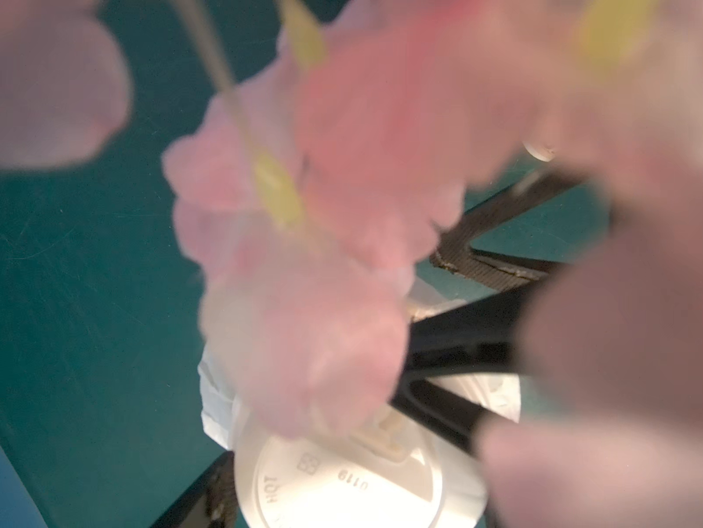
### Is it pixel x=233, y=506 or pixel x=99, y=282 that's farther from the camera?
Pixel x=99, y=282 lies farther out.

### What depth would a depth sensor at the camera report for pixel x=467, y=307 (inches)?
Depth: 2.9 in.

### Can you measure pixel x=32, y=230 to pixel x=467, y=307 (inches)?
Straight line: 14.9 in.

